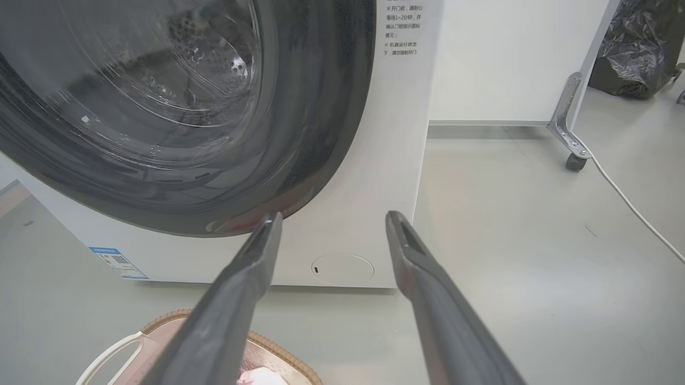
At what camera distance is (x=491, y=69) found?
0.777 m

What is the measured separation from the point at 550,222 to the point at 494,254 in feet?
0.652

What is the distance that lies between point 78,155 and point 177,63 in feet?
0.624

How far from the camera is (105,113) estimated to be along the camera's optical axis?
33.6 cm

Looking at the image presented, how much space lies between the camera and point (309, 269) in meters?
0.483

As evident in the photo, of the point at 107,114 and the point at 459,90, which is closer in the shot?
the point at 107,114

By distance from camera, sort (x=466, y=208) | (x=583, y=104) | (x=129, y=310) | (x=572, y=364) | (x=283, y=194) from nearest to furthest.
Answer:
1. (x=283, y=194)
2. (x=572, y=364)
3. (x=129, y=310)
4. (x=466, y=208)
5. (x=583, y=104)

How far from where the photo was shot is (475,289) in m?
0.535

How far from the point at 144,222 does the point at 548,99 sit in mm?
1115

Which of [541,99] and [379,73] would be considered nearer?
[379,73]

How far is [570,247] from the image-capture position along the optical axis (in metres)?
0.590

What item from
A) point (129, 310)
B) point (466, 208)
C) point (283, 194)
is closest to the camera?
point (283, 194)

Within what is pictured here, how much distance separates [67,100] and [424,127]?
44.5 centimetres

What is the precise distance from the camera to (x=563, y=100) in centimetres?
81.3

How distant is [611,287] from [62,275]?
1.272m

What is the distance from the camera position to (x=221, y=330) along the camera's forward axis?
6.0 cm

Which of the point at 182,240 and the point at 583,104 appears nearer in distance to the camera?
the point at 182,240

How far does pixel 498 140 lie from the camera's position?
971 millimetres

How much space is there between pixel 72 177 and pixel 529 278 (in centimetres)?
80.9

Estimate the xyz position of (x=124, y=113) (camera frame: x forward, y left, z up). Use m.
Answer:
(0.341, 0.290, 0.134)

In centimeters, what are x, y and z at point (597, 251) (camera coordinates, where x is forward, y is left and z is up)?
(57.5, -57.7, -8.5)

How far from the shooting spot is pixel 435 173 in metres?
0.847

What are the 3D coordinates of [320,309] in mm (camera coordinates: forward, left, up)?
(536, 45, -195)
